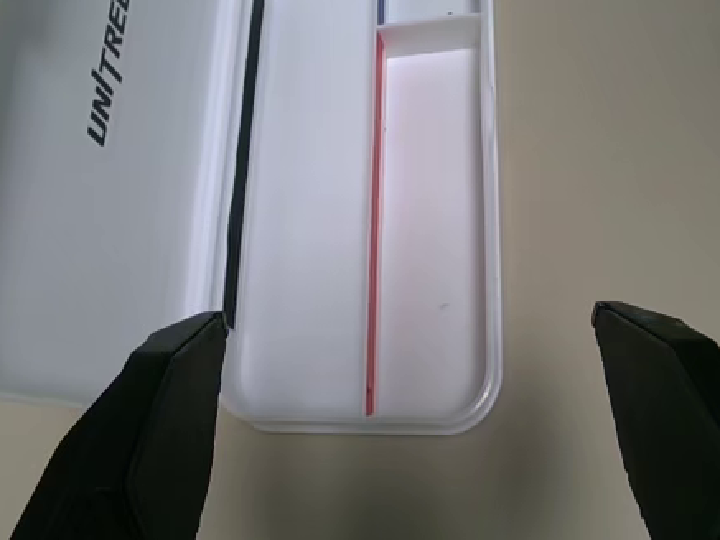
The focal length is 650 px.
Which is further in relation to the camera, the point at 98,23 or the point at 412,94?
the point at 412,94

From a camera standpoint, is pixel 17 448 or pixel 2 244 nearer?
pixel 2 244

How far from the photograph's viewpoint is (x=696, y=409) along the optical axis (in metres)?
0.085

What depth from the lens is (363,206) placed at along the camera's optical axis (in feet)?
0.703

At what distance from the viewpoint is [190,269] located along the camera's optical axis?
205 millimetres

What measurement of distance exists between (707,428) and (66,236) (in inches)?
5.92

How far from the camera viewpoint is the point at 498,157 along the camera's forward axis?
0.706ft

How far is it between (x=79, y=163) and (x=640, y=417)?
0.488 feet

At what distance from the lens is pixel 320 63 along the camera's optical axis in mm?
238

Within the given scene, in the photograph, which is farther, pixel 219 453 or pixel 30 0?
pixel 219 453

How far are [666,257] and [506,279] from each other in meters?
0.047

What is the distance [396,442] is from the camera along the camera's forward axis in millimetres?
189

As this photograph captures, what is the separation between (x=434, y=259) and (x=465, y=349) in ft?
0.101

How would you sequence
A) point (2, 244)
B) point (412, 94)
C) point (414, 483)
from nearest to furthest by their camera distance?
1. point (2, 244)
2. point (414, 483)
3. point (412, 94)

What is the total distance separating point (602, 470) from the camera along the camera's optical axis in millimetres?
175

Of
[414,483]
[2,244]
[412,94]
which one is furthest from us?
[412,94]

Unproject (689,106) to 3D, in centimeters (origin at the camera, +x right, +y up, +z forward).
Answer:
(10.4, 5.2, 20.7)

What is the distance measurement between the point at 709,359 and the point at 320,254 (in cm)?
13.7

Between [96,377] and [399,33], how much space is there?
15.3 centimetres

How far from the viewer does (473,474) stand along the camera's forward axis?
181 mm

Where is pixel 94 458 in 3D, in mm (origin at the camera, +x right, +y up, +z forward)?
(-34, -24, 81)

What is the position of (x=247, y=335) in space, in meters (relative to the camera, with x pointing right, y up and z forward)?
(-0.036, -0.021, 0.207)

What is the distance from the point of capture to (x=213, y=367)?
0.116 m
